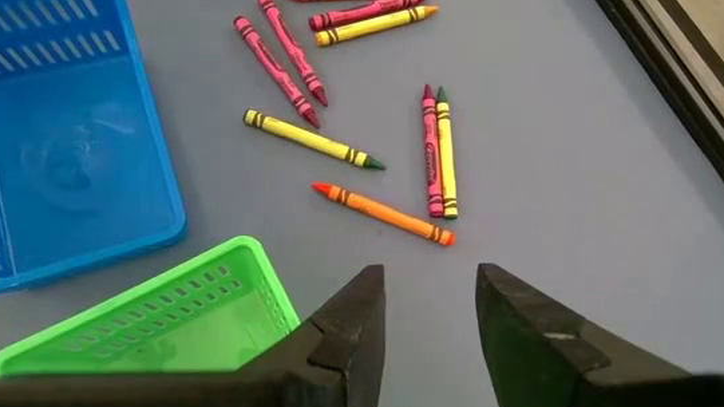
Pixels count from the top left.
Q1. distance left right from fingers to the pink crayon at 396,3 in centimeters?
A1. Left by 0.7 centimeters

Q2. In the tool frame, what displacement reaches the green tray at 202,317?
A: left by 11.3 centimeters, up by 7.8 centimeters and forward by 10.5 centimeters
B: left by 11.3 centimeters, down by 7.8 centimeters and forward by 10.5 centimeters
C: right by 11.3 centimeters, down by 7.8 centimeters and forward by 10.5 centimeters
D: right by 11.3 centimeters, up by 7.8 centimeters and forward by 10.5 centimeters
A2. B

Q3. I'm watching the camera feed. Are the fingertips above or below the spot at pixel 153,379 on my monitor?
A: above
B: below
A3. A

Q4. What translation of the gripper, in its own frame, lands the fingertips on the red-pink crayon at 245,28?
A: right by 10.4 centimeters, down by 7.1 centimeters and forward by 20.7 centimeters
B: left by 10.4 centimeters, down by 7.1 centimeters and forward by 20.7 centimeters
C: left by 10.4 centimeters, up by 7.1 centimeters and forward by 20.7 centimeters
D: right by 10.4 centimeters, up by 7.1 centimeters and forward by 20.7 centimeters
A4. C

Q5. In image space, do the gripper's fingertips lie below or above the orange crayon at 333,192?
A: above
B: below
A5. B

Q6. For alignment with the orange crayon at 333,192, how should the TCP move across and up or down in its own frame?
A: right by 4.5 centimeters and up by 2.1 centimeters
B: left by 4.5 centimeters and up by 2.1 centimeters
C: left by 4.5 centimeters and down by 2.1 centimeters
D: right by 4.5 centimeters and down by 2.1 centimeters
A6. C

